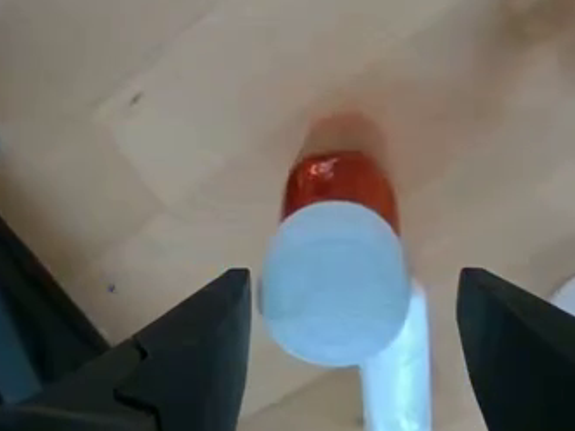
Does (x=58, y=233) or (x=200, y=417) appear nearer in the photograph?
(x=200, y=417)

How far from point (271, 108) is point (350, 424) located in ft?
0.458

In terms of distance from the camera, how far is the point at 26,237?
0.228m

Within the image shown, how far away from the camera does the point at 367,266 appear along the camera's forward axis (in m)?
0.114

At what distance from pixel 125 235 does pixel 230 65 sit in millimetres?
80

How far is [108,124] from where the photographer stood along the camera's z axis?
0.208 metres

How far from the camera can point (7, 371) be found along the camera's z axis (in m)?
0.209

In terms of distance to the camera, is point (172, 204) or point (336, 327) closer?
point (336, 327)

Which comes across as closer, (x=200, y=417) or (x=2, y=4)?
(x=200, y=417)

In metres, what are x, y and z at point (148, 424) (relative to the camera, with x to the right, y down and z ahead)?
(-0.014, 0.021, 0.057)

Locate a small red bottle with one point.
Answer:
[336,186]

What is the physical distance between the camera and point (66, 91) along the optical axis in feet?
0.674

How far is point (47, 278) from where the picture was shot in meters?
0.231

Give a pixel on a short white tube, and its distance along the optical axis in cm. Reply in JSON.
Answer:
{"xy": [398, 393], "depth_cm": 21.7}

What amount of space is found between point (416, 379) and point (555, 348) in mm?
154

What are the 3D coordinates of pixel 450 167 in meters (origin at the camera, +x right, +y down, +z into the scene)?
(0.059, -0.017, 0.203)

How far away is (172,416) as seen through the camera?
0.210 ft

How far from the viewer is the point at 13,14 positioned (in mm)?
197
